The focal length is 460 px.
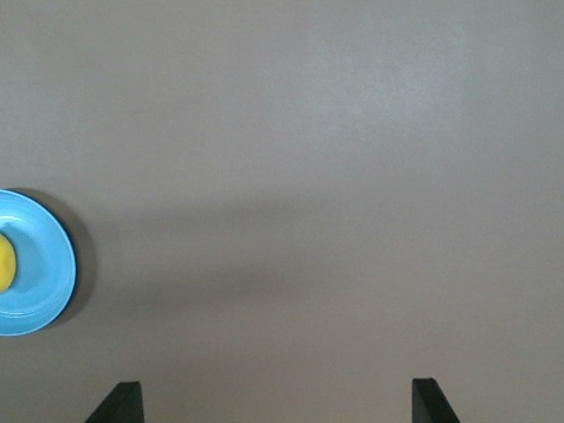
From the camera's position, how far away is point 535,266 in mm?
593

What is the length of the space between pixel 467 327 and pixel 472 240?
12.4 cm

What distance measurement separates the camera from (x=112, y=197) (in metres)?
0.62

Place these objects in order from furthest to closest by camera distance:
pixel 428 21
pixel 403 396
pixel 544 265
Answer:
pixel 403 396
pixel 544 265
pixel 428 21

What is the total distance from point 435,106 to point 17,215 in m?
0.56

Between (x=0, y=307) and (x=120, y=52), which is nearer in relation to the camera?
(x=120, y=52)

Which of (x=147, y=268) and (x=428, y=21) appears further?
(x=147, y=268)

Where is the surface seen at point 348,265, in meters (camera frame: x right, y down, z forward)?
(0.089, 0.072, 0.610)

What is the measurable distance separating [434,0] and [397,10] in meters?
0.05

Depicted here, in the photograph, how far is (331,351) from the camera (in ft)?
2.07

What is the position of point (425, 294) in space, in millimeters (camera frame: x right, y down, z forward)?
(195, 113, 610)

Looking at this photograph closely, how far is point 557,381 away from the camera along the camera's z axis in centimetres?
61.7

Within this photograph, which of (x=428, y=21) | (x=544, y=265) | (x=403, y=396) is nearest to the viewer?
(x=428, y=21)

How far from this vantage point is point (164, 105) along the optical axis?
1.941 feet

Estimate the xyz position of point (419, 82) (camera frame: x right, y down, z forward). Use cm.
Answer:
(17.2, -16.2, 56.5)

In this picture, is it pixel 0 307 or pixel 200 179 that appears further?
pixel 0 307

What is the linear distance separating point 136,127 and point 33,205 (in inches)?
6.61

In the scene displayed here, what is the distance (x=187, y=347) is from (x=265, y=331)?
0.370 ft

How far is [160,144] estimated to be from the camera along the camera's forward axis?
60.0cm

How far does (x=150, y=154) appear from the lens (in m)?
0.60

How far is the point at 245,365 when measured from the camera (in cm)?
64.3

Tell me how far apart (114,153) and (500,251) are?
525 mm

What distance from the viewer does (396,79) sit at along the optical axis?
1.860 ft
